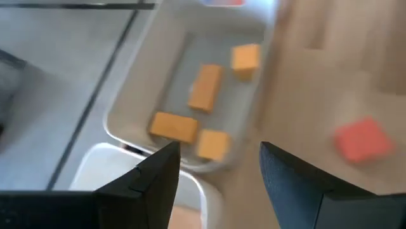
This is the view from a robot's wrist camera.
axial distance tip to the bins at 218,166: 4.0 in
